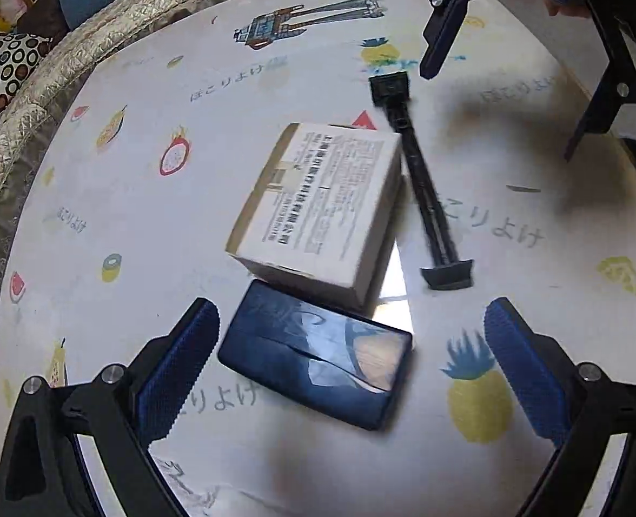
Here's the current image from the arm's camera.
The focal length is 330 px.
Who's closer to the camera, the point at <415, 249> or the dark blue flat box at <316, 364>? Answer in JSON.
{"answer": "dark blue flat box at <316, 364>"}

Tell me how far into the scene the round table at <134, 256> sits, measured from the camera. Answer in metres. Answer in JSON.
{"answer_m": 0.235}

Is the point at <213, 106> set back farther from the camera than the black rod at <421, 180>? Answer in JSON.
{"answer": true}

